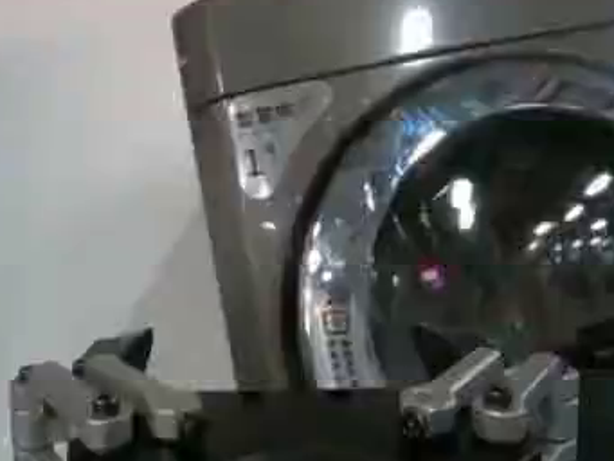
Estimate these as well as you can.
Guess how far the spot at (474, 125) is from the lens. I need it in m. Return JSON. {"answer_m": 0.714}
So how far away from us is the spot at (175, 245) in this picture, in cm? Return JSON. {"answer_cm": 144.2}
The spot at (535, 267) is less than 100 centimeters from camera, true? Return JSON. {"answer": true}
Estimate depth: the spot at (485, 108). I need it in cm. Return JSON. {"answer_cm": 71.8}
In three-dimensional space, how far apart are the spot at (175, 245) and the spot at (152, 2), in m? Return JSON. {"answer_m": 0.688}
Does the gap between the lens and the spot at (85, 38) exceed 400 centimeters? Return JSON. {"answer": false}
